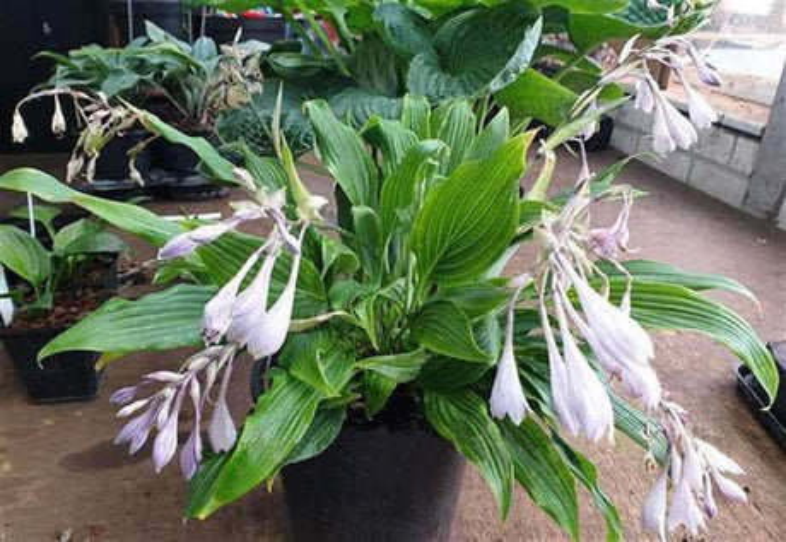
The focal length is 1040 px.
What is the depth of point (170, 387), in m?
0.741
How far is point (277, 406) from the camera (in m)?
0.800
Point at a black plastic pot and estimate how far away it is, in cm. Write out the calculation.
Pixel: (373, 483)
Opposite edges: (282, 477), (460, 488)
Apparent span = √((460 - 282)² + (488 - 477)²) = 178 px
Actual span ≈ 15.5 cm
Distance from the camera = focal length · actual span / apparent span = 1040 · 15.5 / 178 = 90.6 cm
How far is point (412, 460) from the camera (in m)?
0.891
